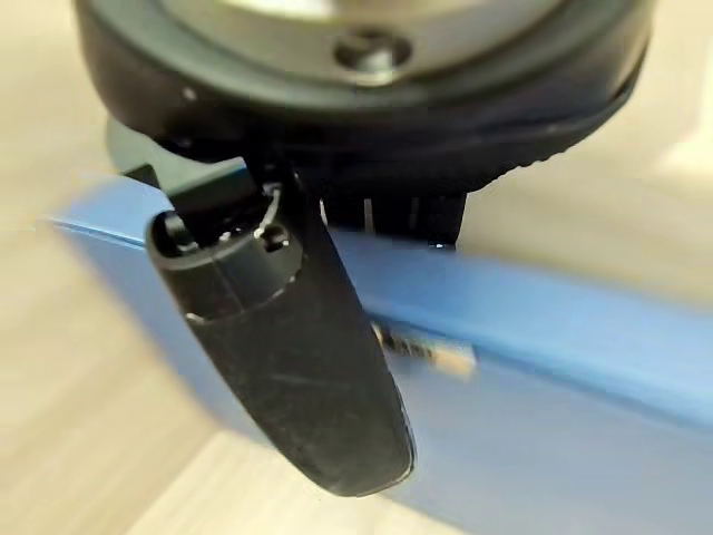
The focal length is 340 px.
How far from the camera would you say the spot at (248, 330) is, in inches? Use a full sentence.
The range from the camera to the spot at (248, 330) is 2.4 inches.
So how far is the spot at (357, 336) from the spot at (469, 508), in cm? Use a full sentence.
A straight line from the spot at (357, 336) to the spot at (469, 508) would be 16.3 centimeters long.
